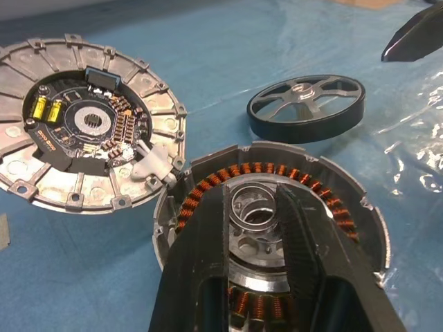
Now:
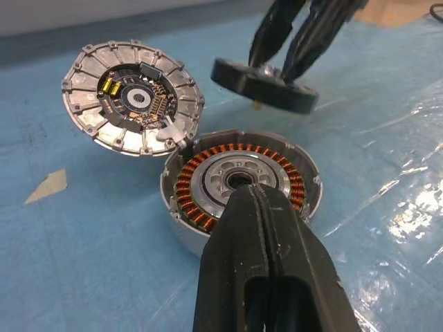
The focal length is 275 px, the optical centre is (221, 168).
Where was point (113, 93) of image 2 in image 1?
[52, 119]
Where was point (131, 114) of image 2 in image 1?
[85, 147]
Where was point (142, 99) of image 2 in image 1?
[99, 122]
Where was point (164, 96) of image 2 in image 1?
[129, 112]
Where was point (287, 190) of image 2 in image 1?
hidden
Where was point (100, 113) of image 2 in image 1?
[34, 155]
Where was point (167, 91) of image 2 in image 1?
[132, 105]
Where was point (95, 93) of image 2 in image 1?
[20, 124]
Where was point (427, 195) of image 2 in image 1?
out of view
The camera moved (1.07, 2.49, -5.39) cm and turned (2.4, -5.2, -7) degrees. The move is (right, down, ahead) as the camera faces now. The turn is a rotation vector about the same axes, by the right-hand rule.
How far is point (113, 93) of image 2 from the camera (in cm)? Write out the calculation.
In image 1: (52, 119)
Lens distortion: small
With the camera's turn undone = (52, 119) rotated by (-2.4, 5.2, 7) degrees = (92, 115)
Parallax in y = 115 - 93 = 22 px
Pixels from centre = 115 - 168 = -53 px
Depth = (focal length * move down - pixels from centre * move ahead) / parallax = (275 * 2.49 - (-53) * (-5.39)) / 22 = (684.75 - 285.67) / 22 = 399.08 / 22 = 18.1 cm
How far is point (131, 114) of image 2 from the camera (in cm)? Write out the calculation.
In image 1: (85, 147)
Lens distortion: small
With the camera's turn undone = (85, 147) rotated by (-2.4, 5.2, 7) degrees = (118, 145)
Parallax in y = 145 - 114 = 31 px
Pixels from centre = 145 - 168 = -23 px
Depth = (focal length * move down - pixels from centre * move ahead) / parallax = (275 * 2.49 - (-23) * (-5.39)) / 31 = (684.75 - 123.97) / 31 = 560.78 / 31 = 18.1 cm
